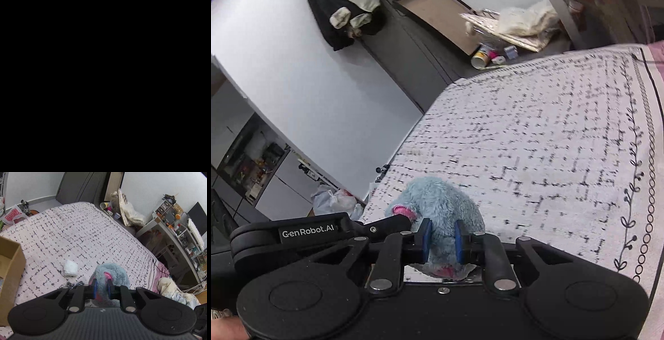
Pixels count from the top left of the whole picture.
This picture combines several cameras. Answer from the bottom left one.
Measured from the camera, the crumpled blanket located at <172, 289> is 39.0cm away.
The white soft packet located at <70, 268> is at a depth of 26.7cm.
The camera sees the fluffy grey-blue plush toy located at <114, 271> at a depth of 16.2cm.
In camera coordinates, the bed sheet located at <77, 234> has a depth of 38.9cm.
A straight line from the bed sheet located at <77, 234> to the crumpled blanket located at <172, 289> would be 54.5cm long.
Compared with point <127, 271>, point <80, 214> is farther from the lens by 8.9cm.
